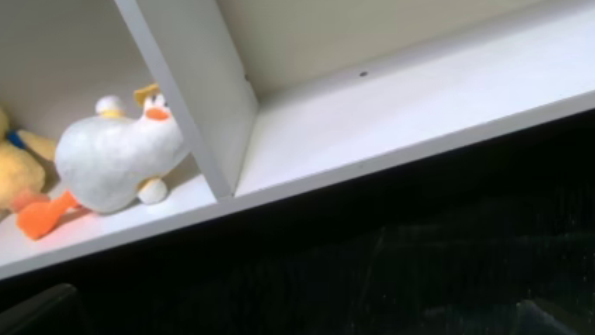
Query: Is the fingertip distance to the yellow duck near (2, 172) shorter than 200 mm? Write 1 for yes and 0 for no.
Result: 0
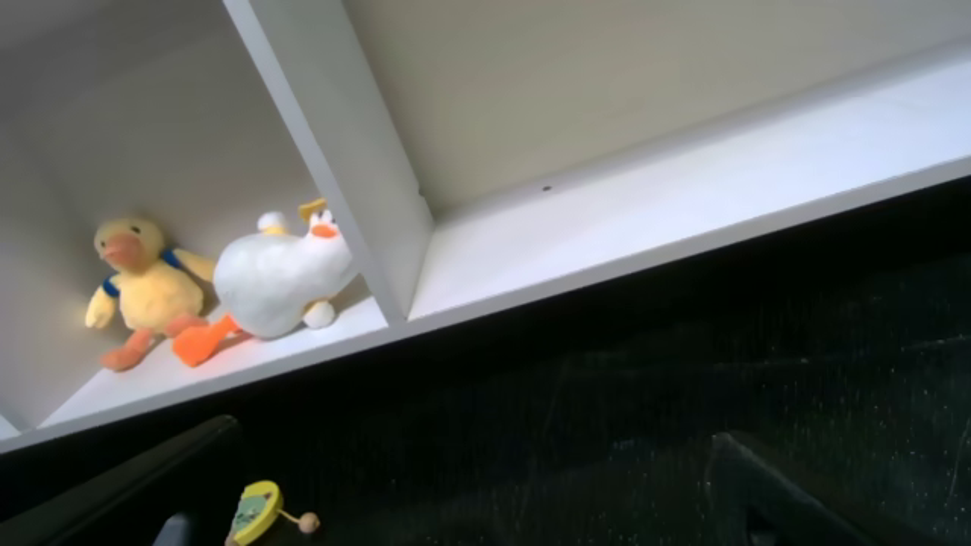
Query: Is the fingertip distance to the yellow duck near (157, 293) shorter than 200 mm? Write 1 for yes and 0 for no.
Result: 0
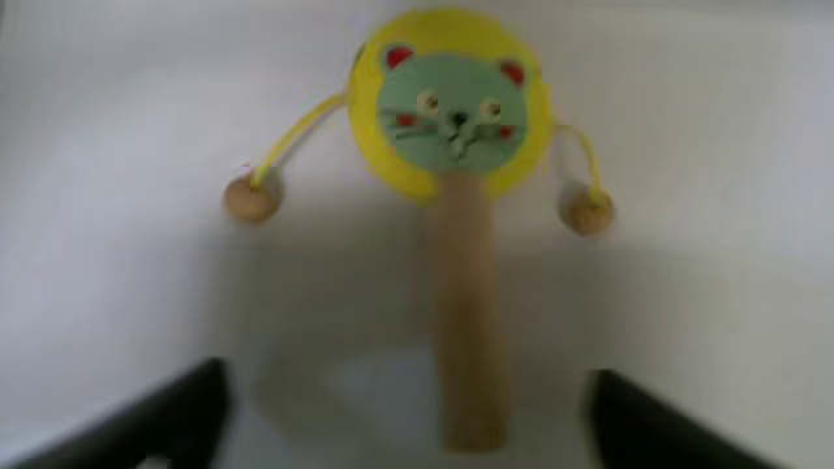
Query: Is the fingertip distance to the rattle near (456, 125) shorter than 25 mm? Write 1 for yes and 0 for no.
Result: 0
